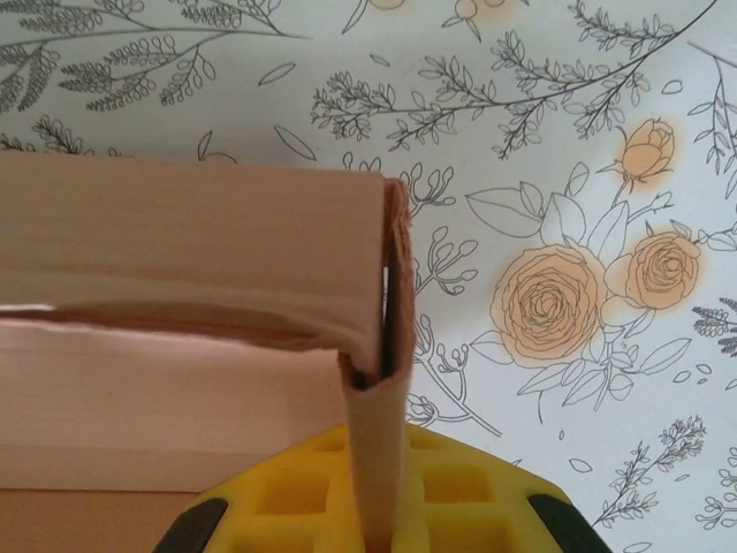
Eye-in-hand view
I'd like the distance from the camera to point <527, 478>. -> approximately 6.8 cm
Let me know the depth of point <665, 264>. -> approximately 14.8 cm
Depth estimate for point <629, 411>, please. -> approximately 15.6 cm
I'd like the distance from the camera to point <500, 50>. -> approximately 12.8 cm
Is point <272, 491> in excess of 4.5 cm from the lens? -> yep
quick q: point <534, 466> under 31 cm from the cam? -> yep
